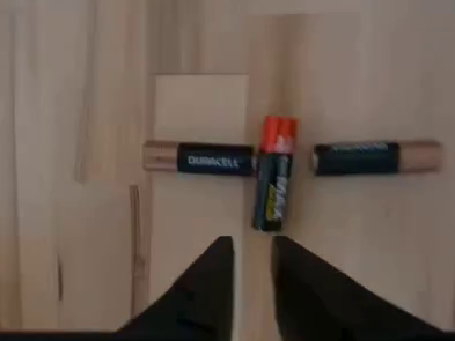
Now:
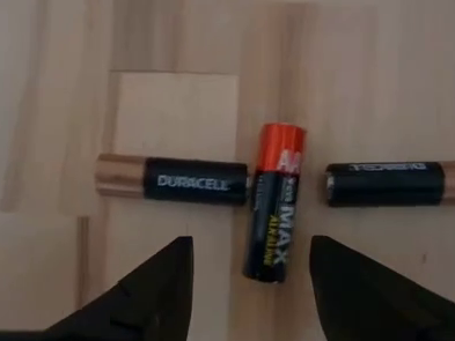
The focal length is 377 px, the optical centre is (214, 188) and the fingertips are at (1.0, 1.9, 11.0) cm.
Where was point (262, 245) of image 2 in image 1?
[264, 206]
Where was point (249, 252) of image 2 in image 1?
[255, 211]
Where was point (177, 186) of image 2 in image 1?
[202, 164]
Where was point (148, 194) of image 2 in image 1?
[181, 169]
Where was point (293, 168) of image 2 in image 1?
[287, 149]
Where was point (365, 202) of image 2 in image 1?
[342, 173]
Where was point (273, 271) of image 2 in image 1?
[273, 223]
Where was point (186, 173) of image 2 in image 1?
[208, 154]
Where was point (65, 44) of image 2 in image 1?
[112, 53]
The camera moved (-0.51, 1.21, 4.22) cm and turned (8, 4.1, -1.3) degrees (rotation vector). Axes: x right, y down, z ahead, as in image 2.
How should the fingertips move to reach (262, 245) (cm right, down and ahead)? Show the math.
In image 1: (264, 206)
Lens distortion: small
Without the rotation = (264, 206) rotated by (-8, -4.1, 1.3) degrees = (236, 260)
Disparity in x = 236 − 262 = -26 px
Pixels from centre = 236 − 214 = 22 px
Depth = (focal length × move right − pixels from centre × move ahead) ÷ disparity = (377 × (-0.51) − 22 × 4.22) ÷ (-26) = (-192.27 − 92.84) ÷ (-26) = -285.11 ÷ (-26) = 11.0 cm
Right of the camera = (x − centre x) × depth ÷ focal length = (262 − 214) × 11.0 ÷ 377 = 1.4 cm
Down from the camera = (y − centre y) × depth ÷ focal length = (245 − 188) × 11.0 ÷ 377 = 1.7 cm
From the fingertips = (right, down, depth) − fingertips = (1.4, 1.7, 11.0) − (1.0, 1.9, 11.0) = (0.4, -0.2, 0.0) cm
Between the fingers? yes
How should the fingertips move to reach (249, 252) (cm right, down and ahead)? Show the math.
In image 1: (255, 211)
Lens distortion: small
Without the rotation = (255, 211) rotated by (-8, -4.1, 1.3) degrees = (227, 265)
Disparity in x = 227 − 249 = -22 px
Pixels from centre = 227 − 214 = 13 px
Depth = (focal length × move right − pixels from centre × move ahead) ÷ disparity = (377 × (-0.51) − 13 × 4.22) ÷ (-22) = (-192.27 − 54.86) ÷ (-22) = -247.13 ÷ (-22) = 11.2 cm
Right of the camera = (x − centre x) × depth ÷ focal length = (249 − 214) × 11.2 ÷ 377 = 1.0 cm
Down from the camera = (y − centre y) × depth ÷ focal length = (252 − 188) × 11.2 ÷ 377 = 1.9 cm
From the fingertips = (right, down, depth) − fingertips = (1.0, 1.9, 11.2) − (1.0, 1.9, 11.0) = (0.0, 0.0, 0.2) cm
Between the fingers? yes
